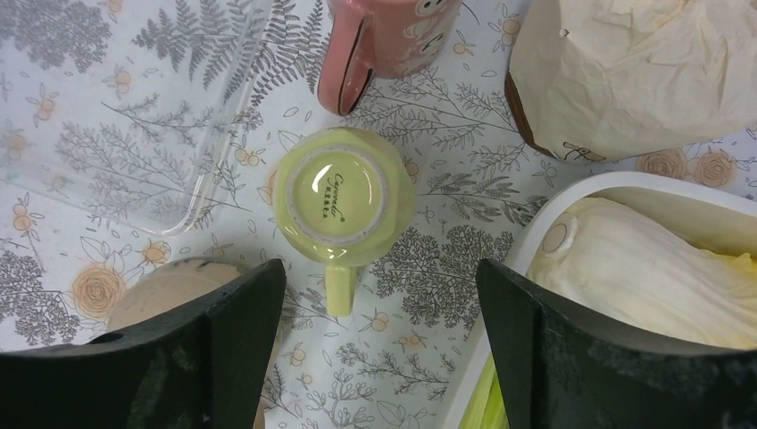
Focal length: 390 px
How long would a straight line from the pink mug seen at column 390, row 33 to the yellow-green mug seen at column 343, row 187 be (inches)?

3.6

